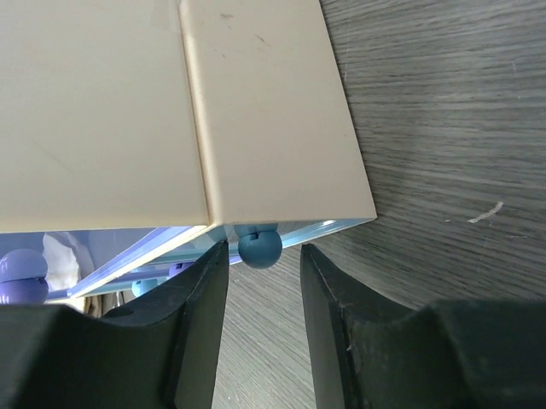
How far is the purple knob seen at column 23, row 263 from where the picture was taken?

About 0.147 m.

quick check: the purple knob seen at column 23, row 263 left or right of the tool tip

I'd say left.

